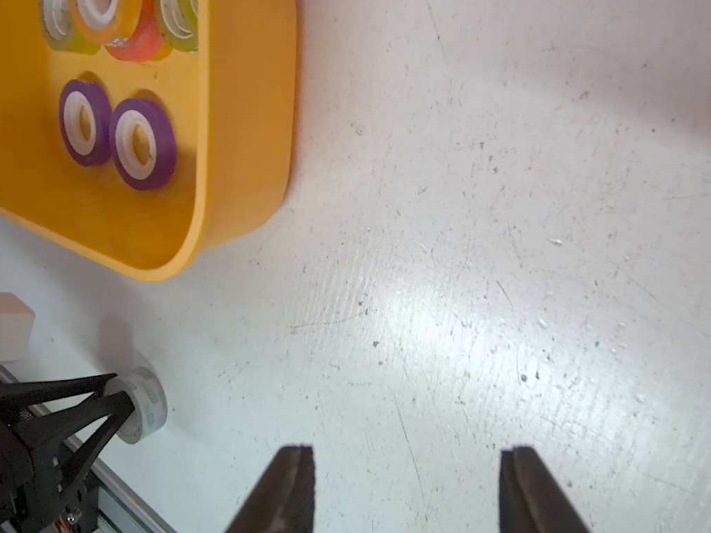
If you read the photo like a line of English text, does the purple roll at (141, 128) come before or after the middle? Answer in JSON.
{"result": "before"}
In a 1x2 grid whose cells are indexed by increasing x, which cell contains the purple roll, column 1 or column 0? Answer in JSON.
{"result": "column 0"}
